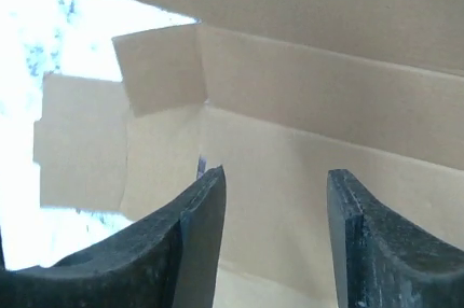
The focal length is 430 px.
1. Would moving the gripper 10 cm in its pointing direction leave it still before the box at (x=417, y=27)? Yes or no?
no
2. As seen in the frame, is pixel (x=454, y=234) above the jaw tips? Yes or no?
no
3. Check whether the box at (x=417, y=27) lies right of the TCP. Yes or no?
yes
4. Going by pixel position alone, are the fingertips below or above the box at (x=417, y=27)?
below
